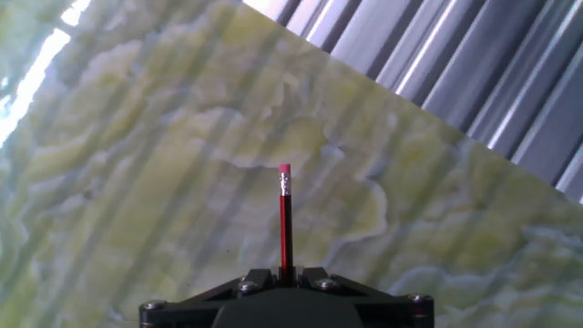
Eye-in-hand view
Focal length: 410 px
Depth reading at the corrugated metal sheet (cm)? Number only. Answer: 30.8
